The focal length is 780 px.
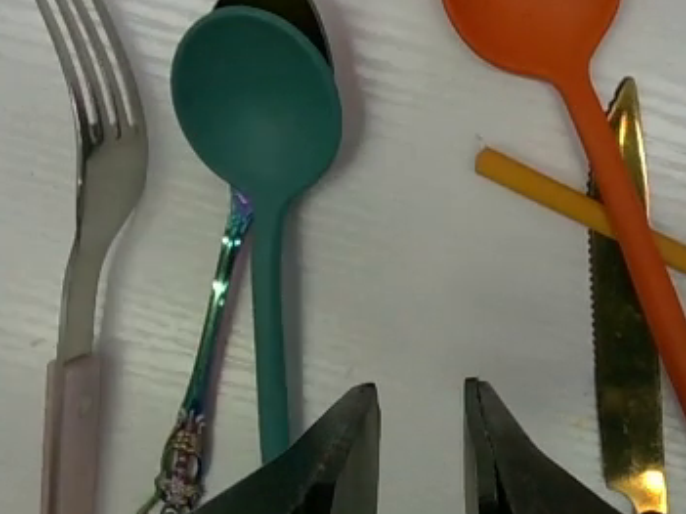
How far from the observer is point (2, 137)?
0.688ft

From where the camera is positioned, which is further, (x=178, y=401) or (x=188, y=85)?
(x=178, y=401)

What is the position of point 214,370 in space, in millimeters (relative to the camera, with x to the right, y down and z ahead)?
(-33, 30, 208)

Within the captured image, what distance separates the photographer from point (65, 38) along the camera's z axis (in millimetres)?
195

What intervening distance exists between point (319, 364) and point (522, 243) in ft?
0.200

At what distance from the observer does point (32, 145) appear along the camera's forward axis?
20.9cm

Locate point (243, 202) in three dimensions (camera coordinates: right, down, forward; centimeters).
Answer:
(-2.4, -1.3, 19.6)

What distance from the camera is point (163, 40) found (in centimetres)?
19.8

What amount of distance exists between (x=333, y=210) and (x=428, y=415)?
0.058 m

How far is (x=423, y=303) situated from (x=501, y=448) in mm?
92

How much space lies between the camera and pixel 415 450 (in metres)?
0.200

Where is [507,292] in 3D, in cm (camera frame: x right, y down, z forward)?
(4.1, 0.9, 19.0)

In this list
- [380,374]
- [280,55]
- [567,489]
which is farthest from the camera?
[380,374]

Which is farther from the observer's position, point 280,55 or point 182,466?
point 182,466

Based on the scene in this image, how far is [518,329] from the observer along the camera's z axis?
0.626 feet

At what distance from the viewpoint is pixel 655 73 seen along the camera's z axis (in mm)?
176

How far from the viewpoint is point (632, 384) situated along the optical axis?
0.605 feet

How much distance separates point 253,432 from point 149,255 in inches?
2.11

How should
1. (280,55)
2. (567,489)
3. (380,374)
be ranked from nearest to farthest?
(567,489) → (280,55) → (380,374)

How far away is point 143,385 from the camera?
0.212 meters

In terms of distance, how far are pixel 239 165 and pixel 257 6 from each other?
37 mm

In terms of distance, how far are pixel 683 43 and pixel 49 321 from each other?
0.574ft

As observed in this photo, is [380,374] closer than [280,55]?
No
